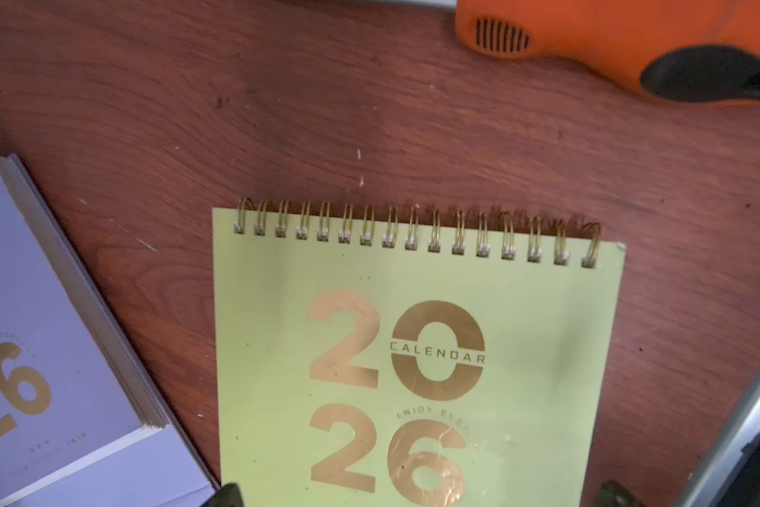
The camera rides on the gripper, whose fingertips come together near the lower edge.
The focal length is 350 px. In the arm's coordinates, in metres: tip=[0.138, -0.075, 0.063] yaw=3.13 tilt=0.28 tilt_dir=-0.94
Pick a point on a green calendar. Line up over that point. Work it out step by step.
Green calendar: pixel (416, 375)
Spot straight below the gripper: (445, 416)
Error right in the picture ~ -0.012 m
Error up in the picture ~ 0.014 m
Picture right, in the arm's axes = (cos(yaw), sin(yaw)) = (cos(3.13), sin(3.13)) = (-1.000, 0.012)
Picture up, in the arm's axes = (-sin(yaw), cos(yaw)) = (-0.012, -1.000)
Move = error right * picture right + error up * picture up = -0.012 * (-1.000, 0.012) + 0.014 * (-0.012, -1.000) = (0.012, -0.014) m
New position = tip + move = (0.138, -0.075) + (0.012, -0.014) = (0.150, -0.089) m
Length of the move = sqrt(0.012**2 + (-0.014)**2) = 0.018 m
Lined up before moving (within 0.02 m)? 0.018 < 0.02, so yes
